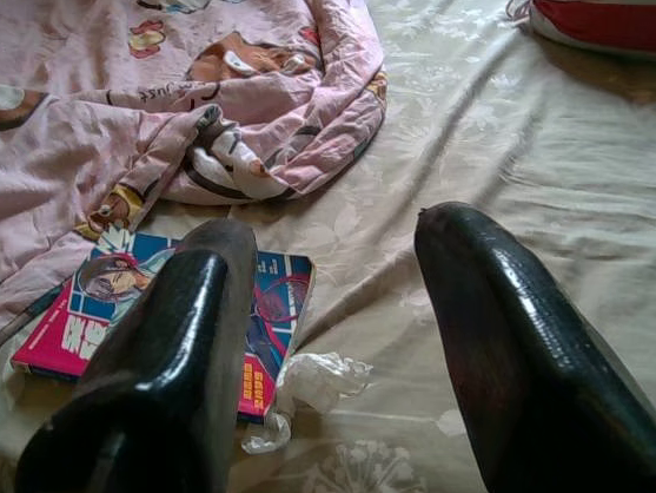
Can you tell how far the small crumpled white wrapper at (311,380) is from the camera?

35.4 cm

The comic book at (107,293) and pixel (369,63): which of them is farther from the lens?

pixel (369,63)

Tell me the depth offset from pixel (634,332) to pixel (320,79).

26.9 cm

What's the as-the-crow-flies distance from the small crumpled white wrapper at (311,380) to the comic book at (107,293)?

20.6 cm

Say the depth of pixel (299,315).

40.6 cm

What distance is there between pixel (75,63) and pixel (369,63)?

45.5 cm

